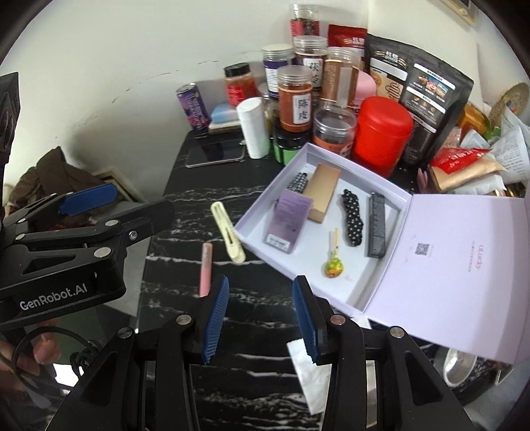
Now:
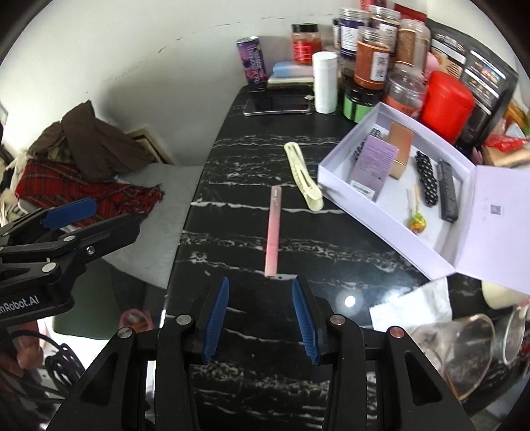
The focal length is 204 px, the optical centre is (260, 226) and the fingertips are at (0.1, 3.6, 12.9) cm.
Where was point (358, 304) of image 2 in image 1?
[276, 340]
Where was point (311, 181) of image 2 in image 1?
[233, 238]
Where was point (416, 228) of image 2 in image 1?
[331, 273]
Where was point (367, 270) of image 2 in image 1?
[284, 311]
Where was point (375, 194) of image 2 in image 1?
[290, 245]
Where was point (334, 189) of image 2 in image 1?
[251, 244]
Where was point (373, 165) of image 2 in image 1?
[287, 218]
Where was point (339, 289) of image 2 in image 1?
[259, 328]
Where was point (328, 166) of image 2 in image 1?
[248, 223]
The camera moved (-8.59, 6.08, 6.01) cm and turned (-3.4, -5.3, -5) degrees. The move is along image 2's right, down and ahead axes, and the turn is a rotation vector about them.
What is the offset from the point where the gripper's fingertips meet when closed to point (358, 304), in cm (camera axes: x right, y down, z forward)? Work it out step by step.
Same point in image 1: (276, 340)
Lens distortion: too large to triangulate
Depth by eye ~ 22.0 cm
Right of the camera ~ 12.1 cm
Down from the camera ~ 9.7 cm
Offset = (right, down, depth) - fingertips = (12.1, 9.7, 22.0) - (0.1, 3.6, 12.9) = (12.0, 6.1, 9.1) cm
Between the fingers? no
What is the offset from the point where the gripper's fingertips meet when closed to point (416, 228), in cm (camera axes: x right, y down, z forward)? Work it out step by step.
Same point in image 1: (331, 273)
Lens distortion: too large to triangulate
Depth by eye ~ 21.7 cm
Right of the camera ~ 21.0 cm
Down from the camera ~ 0.3 cm
Offset = (right, down, depth) - fingertips = (21.0, 0.3, 21.7) - (0.1, 3.6, 12.9) = (20.9, -3.3, 8.8) cm
Between the fingers? no
